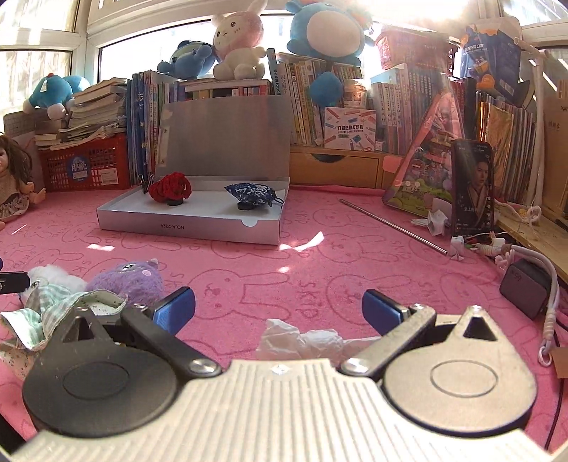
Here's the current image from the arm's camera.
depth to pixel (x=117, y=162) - 0.57 m
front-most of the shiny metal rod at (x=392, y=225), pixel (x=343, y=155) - the shiny metal rod at (x=392, y=225)
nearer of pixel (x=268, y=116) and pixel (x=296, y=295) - pixel (x=296, y=295)
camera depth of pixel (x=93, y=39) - 0.62 m
